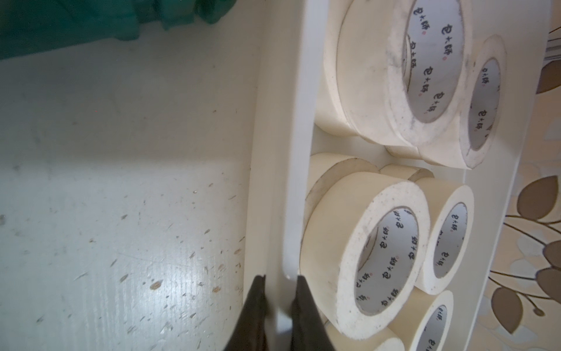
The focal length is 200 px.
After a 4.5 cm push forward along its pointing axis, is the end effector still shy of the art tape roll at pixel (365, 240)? no
